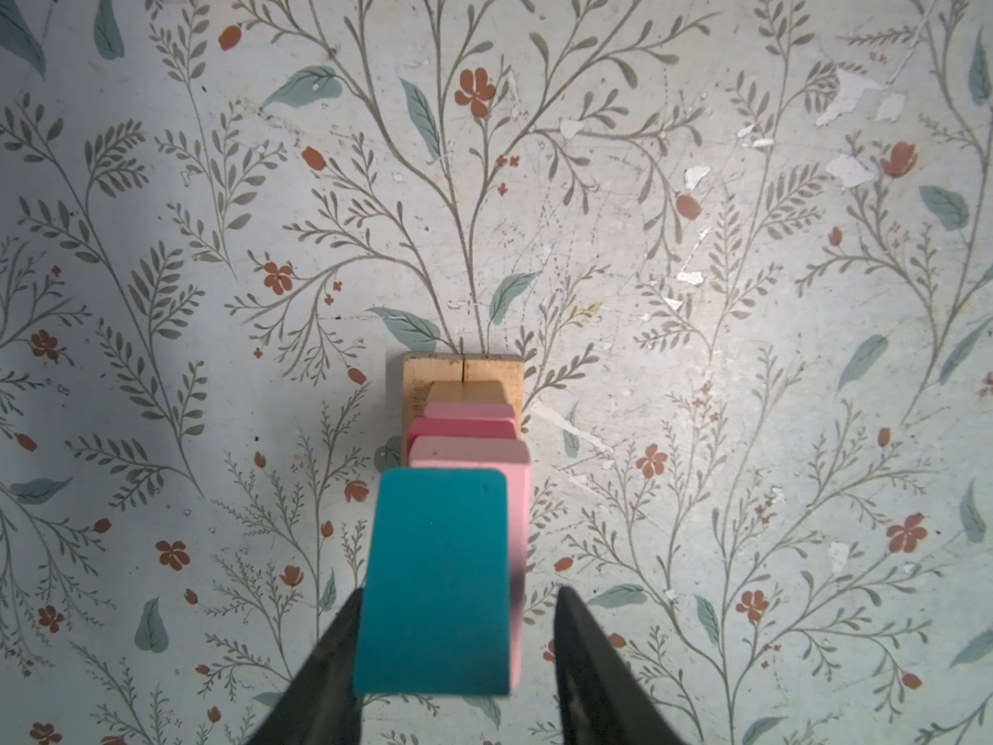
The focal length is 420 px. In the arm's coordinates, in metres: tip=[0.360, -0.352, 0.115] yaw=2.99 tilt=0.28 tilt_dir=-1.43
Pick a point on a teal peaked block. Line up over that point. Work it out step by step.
Teal peaked block: at (440, 582)
Where the gripper would land: (458, 615)
Gap right in the image ≈ -0.002 m
Gap up in the image ≈ 0.014 m
Image right, in the arm's axes = (cos(yaw), sin(yaw)) = (cos(2.99), sin(2.99)) = (-0.989, 0.151)
Image up, in the arm's axes = (-sin(yaw), cos(yaw)) = (-0.151, -0.989)
Move = gap right × image right + gap up × image up = -0.002 × (-0.989, 0.151) + 0.014 × (-0.151, -0.989) = (0.000, -0.014) m
Goal = tip + move = (0.360, -0.352) + (0.000, -0.014) = (0.360, -0.366) m
Distance to move = √(0.000² + (-0.014)²) = 0.014 m
Already lined up (within 0.02 m)? 0.014 < 0.02, so yes
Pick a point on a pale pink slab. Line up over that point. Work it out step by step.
Pale pink slab: at (468, 451)
Where the gripper would land: (458, 615)
Gap right in the image ≈ 0.002 m
Gap up in the image ≈ 0.031 m
Image right, in the arm's axes = (cos(yaw), sin(yaw)) = (cos(2.99), sin(2.99)) = (-0.989, 0.151)
Image up, in the arm's axes = (-sin(yaw), cos(yaw)) = (-0.151, -0.989)
Move = gap right × image right + gap up × image up = 0.002 × (-0.989, 0.151) + 0.031 × (-0.151, -0.989) = (-0.007, -0.030) m
Goal = tip + move = (0.360, -0.352) + (-0.007, -0.030) = (0.353, -0.382) m
Distance to move = √((-0.007)² + (-0.030)²) = 0.031 m
Already lined up (within 0.02 m)? 0.031 ≥ 0.02, so no
